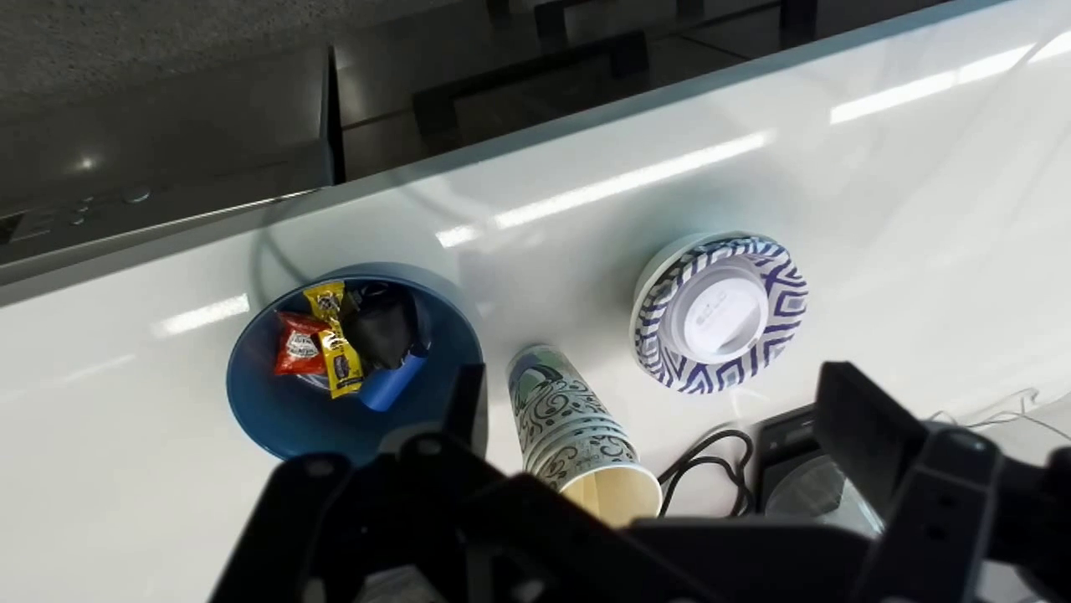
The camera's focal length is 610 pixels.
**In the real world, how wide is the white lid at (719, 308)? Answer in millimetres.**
~90 mm

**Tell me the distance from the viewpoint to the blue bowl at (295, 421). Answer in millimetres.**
~474 mm

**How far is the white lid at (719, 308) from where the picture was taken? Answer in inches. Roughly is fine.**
~20 in

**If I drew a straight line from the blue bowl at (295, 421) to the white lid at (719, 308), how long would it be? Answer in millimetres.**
~347 mm

